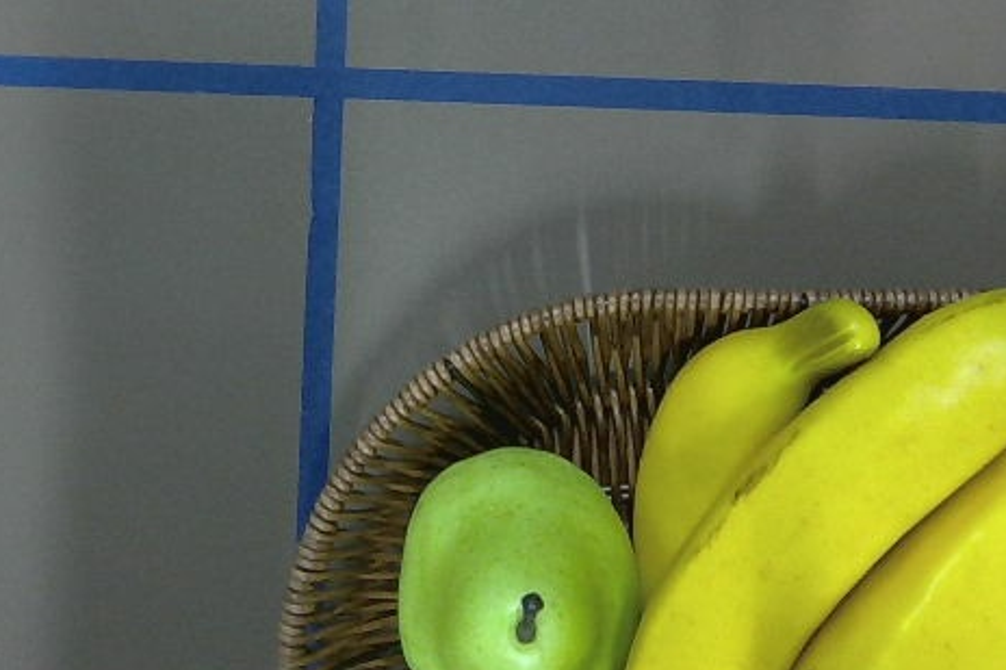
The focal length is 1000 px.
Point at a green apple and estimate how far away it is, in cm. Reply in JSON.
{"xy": [519, 606], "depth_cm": 24.0}
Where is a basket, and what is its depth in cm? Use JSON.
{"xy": [571, 378], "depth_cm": 31.4}
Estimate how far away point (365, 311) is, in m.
0.333
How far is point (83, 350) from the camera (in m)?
0.337
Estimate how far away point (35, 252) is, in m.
0.336
